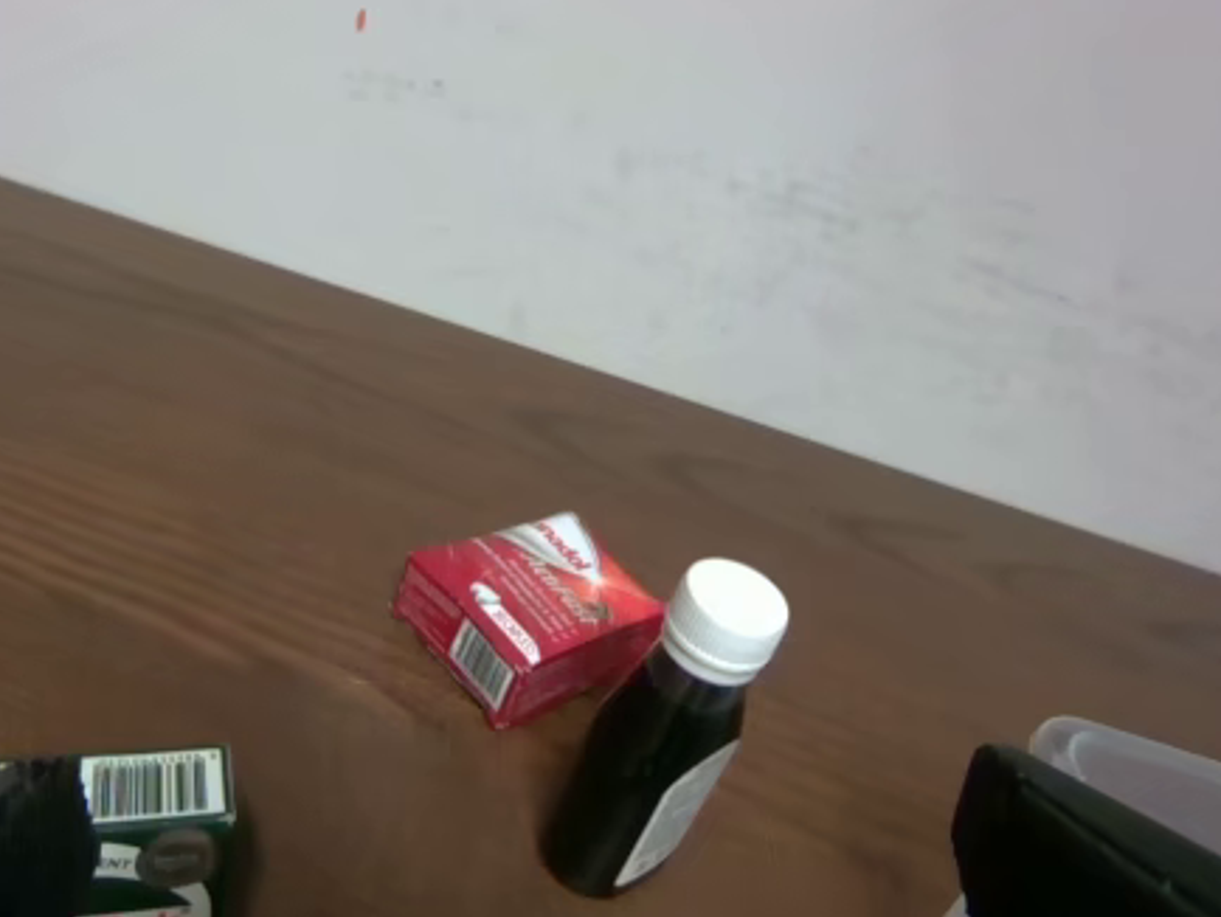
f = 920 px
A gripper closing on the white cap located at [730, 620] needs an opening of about 3.0 centimetres.
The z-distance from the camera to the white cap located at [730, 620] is 24.1 centimetres.
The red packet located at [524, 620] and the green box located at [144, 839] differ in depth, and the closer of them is the green box.
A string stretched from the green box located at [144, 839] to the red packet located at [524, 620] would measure 15.7 centimetres.
